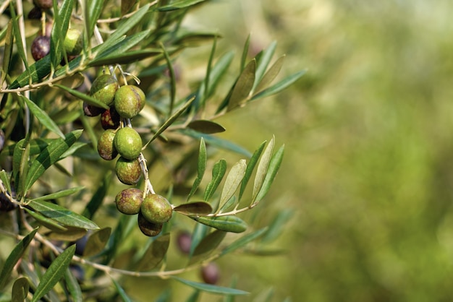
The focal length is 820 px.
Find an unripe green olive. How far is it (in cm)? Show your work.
Pixel: (129, 101)
Endpoints: (124, 118), (133, 85)
Size in pixels = √((133 − 124)² + (118 − 85)²) = 34 px
Real size ≈ 1.9 cm
Depth = focal length × real size ÷ size in pixels = 820 × 1.9 ÷ 34 = 45.8 cm
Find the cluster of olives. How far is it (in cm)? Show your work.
Pixel: (126, 150)
Endpoints: (103, 74), (151, 235)
Size in pixels = √((151 − 103)² + (235 − 74)²) = 168 px
Real size ≈ 9.6 cm
Depth = focal length × real size ÷ size in pixels = 820 × 9.6 ÷ 168 = 46.9 cm
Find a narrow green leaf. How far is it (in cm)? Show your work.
Pixel: (210, 287)
Endpoints: (171, 277), (247, 294)
Size in pixels = √((247 − 171)² + (294 − 277)²) = 78 px
Real size ≈ 5.3 cm
Depth = focal length × real size ÷ size in pixels = 820 × 5.3 ÷ 78 = 55.7 cm
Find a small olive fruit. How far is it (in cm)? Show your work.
Pixel: (128, 143)
Endpoints: (122, 128), (134, 159)
Size in pixels = √((134 − 122)² + (159 − 128)²) = 33 px
Real size ≈ 1.8 cm
Depth = focal length × real size ÷ size in pixels = 820 × 1.8 ÷ 33 = 44.7 cm
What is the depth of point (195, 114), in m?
0.650
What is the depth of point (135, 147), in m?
0.455
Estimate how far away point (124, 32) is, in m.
0.474
